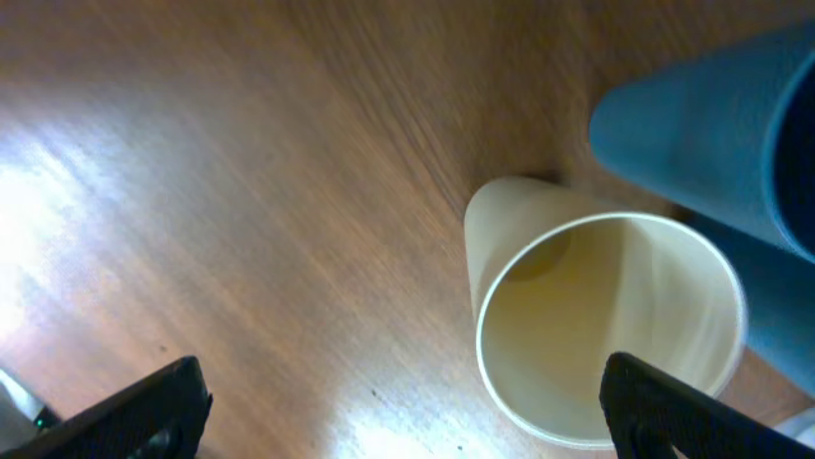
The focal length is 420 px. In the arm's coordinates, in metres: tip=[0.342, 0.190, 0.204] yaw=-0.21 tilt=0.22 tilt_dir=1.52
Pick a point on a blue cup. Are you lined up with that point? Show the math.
Blue cup: pixel (703, 129)
Where the gripper would land: (418, 207)
Error right in the image ≈ 0.110 m
Error up in the image ≈ 0.056 m
Image right, in the arm's axes = (cos(yaw), sin(yaw)) = (cos(-0.21), sin(-0.21)) = (0.978, -0.208)
Image up, in the arm's axes = (-sin(yaw), cos(yaw)) = (0.208, 0.978)
Move = error right * image right + error up * image up = 0.110 * (0.978, -0.208) + 0.056 * (0.208, 0.978) = (0.119, 0.032) m
New position = tip + move = (0.342, 0.190) + (0.119, 0.032) = (0.461, 0.222) m
Distance to move = sqrt(0.119^2 + 0.032^2) = 0.123 m
Lined up (within 0.02 m)? 0.123 >= 0.02, so no
